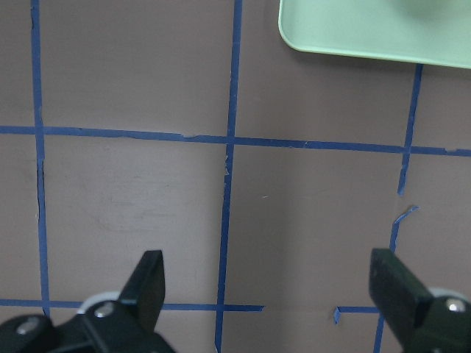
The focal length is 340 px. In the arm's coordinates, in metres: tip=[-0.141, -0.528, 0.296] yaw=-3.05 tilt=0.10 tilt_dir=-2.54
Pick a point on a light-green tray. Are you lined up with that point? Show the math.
Light-green tray: pixel (414, 31)
Going straight down, the gripper lands at: (234, 169)
Offset right in the picture ~ 0.232 m
Offset up in the picture ~ 0.174 m
Picture right, in the arm's axes = (cos(yaw), sin(yaw)) = (cos(-3.05), sin(-3.05)) = (-0.996, -0.091)
Picture up, in the arm's axes = (-sin(yaw), cos(yaw)) = (0.091, -0.996)
Move = offset right * picture right + offset up * picture up = 0.232 * (-0.996, -0.091) + 0.174 * (0.091, -0.996) = (-0.215, -0.194) m
New position = tip + move = (-0.141, -0.528) + (-0.215, -0.194) = (-0.356, -0.722) m
Length of the move = sqrt((-0.215)**2 + (-0.194)**2) = 0.290 m
Lined up (within 0.02 m)? 0.290 >= 0.02, so no
